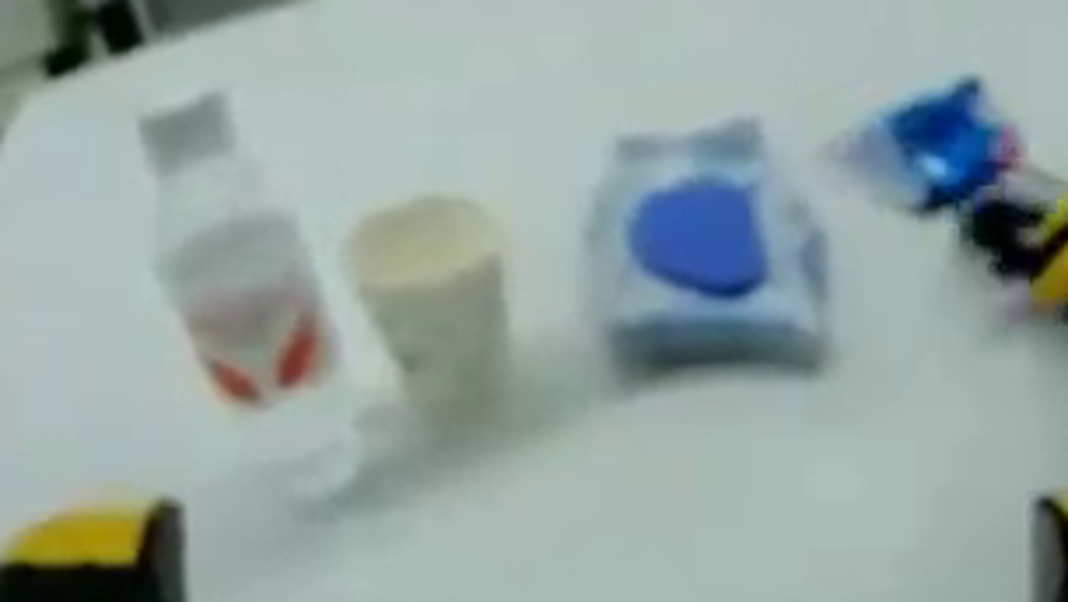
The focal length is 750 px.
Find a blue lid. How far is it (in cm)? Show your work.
Pixel: (695, 232)
Edge pixels: (628, 236), (761, 236)
Size in pixels = 761 - 628 = 133 px
Physical size ≈ 7.6 cm
Distance = focal length × physical size / size in pixels = 750 × 7.6 / 133 = 42.9 cm
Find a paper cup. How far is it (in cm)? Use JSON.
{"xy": [421, 257], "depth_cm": 30.5}
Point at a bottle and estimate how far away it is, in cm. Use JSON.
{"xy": [236, 267], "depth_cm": 23.1}
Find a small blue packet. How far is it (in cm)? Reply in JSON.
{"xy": [943, 145], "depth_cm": 48.5}
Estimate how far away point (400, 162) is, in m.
0.555
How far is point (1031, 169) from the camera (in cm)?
47.3
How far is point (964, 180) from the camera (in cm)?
45.0
